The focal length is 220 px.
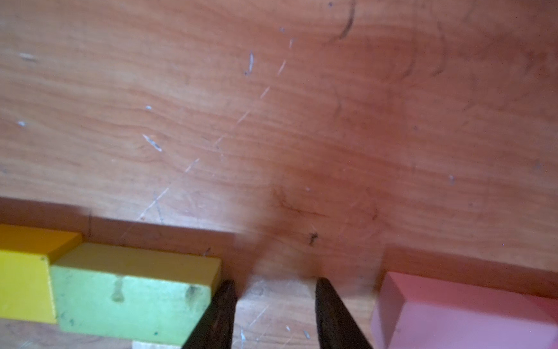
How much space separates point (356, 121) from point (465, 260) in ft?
0.239

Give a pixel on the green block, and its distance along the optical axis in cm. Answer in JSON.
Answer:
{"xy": [131, 300], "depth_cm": 8.4}

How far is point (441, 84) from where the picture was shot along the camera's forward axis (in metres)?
0.077

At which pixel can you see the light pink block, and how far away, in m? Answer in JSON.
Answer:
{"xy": [458, 328], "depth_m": 0.083}

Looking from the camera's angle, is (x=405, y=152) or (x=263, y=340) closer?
(x=405, y=152)

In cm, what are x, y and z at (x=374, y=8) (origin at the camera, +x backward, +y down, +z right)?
(-7.2, -5.2, 3.2)

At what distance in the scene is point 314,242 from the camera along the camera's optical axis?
92 mm

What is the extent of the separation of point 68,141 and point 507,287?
190 mm

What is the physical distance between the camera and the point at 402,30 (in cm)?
7.3

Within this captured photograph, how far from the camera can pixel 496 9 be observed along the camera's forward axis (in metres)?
0.071

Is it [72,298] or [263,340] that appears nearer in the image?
[72,298]

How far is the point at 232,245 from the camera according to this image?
94mm

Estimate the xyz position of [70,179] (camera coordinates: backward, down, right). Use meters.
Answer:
(-0.088, 0.002, -0.085)

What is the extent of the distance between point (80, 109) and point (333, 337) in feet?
0.389

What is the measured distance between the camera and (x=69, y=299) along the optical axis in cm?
8.4

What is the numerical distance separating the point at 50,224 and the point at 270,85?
0.109 meters

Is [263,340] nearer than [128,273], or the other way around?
[128,273]

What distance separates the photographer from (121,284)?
3.22 inches

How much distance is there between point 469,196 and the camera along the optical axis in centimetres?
8.5
